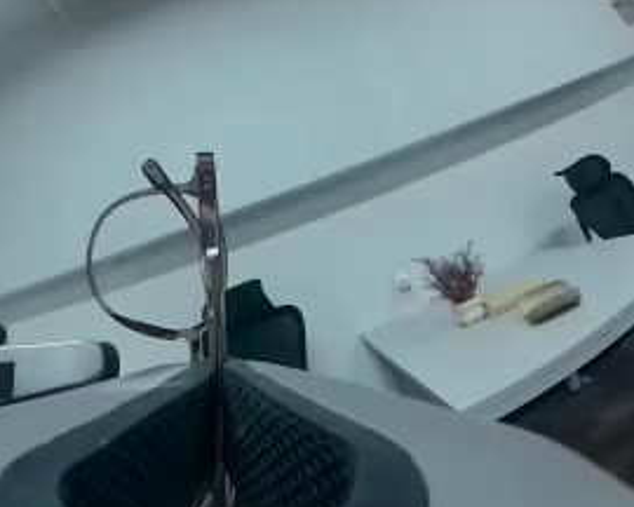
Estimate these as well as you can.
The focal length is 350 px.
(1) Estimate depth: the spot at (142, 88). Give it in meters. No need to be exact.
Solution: 1.54 meters
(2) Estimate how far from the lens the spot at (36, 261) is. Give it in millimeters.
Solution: 1423 millimeters
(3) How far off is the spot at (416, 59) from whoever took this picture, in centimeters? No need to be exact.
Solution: 171 centimeters
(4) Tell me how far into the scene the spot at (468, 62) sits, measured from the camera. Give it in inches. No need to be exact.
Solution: 68 inches
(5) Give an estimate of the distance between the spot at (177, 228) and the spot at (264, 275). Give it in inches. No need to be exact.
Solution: 18 inches
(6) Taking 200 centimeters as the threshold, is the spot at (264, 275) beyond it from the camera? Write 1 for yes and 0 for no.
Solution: 0
